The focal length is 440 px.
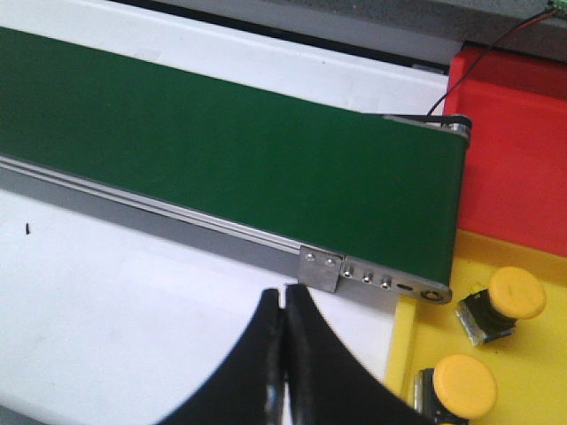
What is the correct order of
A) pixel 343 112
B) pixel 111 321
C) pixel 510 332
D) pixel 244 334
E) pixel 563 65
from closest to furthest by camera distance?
pixel 244 334 < pixel 510 332 < pixel 111 321 < pixel 343 112 < pixel 563 65

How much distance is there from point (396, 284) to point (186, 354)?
17.4 centimetres

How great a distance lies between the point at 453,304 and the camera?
1.223ft

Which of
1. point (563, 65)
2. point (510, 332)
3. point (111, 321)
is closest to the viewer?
point (510, 332)

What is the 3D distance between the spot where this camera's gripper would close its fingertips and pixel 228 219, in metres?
0.228

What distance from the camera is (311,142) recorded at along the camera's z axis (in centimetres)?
38.1

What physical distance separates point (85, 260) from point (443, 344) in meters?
0.316

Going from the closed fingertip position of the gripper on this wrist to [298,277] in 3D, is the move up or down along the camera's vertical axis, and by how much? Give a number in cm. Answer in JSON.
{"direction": "down", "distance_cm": 3.3}

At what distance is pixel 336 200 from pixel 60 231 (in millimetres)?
260

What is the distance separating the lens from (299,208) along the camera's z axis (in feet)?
1.131

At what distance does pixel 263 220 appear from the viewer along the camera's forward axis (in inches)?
13.32

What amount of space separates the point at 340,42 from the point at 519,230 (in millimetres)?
310

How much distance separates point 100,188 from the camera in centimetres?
35.8

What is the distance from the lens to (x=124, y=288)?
381mm

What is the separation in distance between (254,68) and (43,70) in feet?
0.748

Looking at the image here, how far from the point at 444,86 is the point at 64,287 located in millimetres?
457

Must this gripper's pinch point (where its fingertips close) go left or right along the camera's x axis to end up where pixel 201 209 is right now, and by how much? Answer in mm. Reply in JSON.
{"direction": "left", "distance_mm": 65}

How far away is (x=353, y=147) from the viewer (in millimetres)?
379

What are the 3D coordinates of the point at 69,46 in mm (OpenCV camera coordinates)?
(-216, -160, 451)

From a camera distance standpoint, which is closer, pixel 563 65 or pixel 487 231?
pixel 487 231

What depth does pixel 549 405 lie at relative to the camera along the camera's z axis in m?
0.328

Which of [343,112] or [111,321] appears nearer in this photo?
[111,321]

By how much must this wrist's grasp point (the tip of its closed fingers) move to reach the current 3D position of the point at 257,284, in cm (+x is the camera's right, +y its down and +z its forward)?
(-2.4, 4.1, 26.8)

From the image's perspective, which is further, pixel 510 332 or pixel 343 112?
pixel 343 112

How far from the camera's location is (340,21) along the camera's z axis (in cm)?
52.7

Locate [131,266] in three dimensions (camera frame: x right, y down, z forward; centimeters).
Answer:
(-13.4, 5.8, 39.2)

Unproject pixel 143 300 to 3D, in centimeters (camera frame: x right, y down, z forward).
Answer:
(-11.8, 8.4, 37.5)
